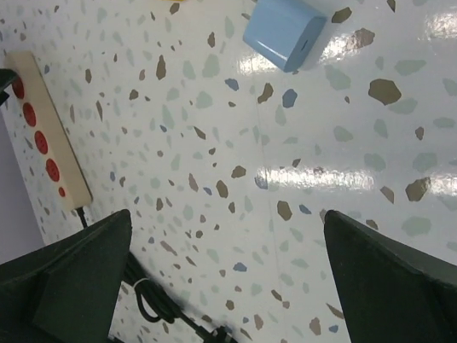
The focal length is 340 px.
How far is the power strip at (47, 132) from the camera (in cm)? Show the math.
Physical size ~ 25.1 cm
Endpoints: (14, 52), (78, 207)
Apparent size = sqrt((78 - 14)**2 + (207 - 52)**2) = 168 px
Distance = focal length * physical size / apparent size = 340 * 25.1 / 168 = 50.8 cm
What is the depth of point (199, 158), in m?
0.35
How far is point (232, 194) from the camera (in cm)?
33.5
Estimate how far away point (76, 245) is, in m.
0.10
